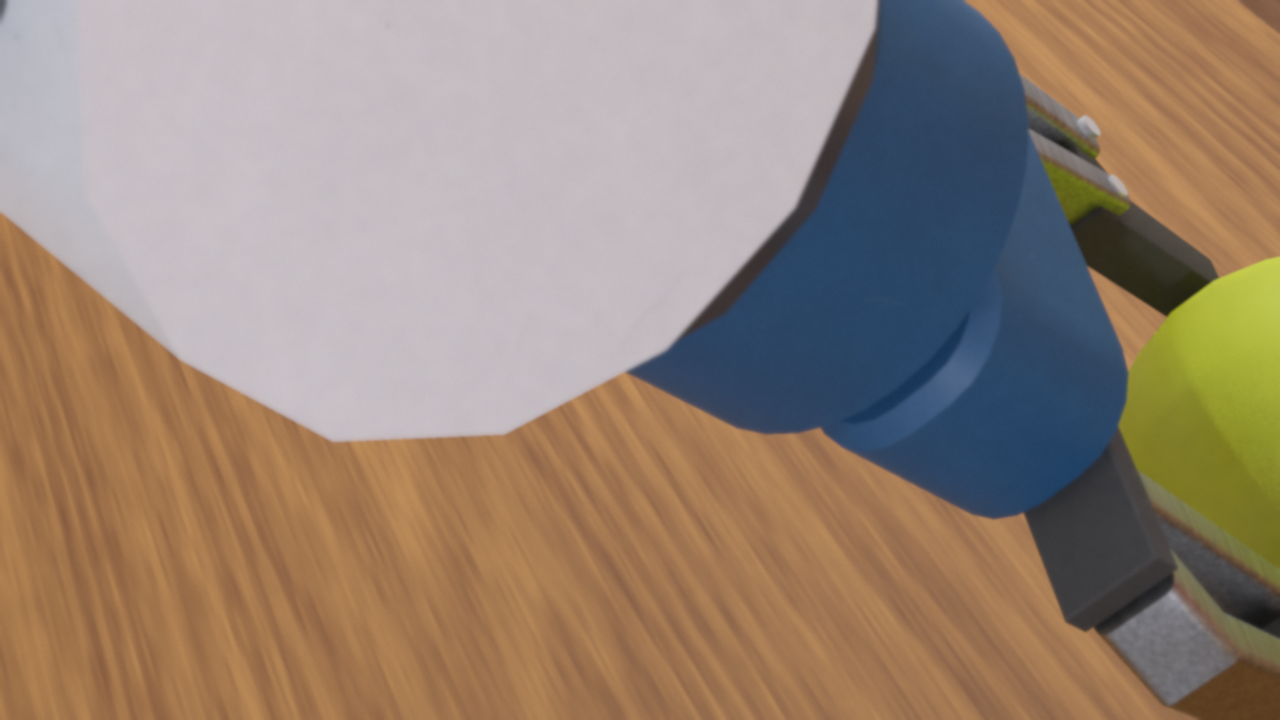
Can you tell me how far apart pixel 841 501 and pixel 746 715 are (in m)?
0.077

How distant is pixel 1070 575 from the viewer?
0.405 metres

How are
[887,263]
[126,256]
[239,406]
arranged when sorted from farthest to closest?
[239,406], [887,263], [126,256]

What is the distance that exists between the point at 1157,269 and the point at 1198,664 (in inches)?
4.51

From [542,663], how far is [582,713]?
0.067 feet

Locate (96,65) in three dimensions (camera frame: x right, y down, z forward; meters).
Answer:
(-0.053, -0.029, 0.272)

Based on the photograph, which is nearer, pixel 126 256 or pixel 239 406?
pixel 126 256

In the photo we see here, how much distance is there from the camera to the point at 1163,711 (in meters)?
0.585

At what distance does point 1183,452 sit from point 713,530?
8.10 inches

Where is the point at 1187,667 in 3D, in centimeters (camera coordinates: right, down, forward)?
(7.8, 4.4, 40.3)

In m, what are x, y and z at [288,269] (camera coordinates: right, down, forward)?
(-0.037, -0.010, 0.296)

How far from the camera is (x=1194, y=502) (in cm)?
46.3

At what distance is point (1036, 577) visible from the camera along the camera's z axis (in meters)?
0.626

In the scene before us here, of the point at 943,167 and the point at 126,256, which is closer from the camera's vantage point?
the point at 126,256

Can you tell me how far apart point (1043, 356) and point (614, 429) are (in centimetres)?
31.0

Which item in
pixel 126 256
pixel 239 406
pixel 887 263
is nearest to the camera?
pixel 126 256

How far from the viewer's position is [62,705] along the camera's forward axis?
2.072 ft

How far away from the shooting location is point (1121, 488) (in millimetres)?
404

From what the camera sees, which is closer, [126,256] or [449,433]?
[126,256]

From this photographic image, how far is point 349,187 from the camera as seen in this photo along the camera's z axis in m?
0.296

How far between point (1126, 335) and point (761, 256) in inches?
14.26

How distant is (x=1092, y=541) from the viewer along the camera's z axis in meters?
0.404

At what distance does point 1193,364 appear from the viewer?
47.0cm
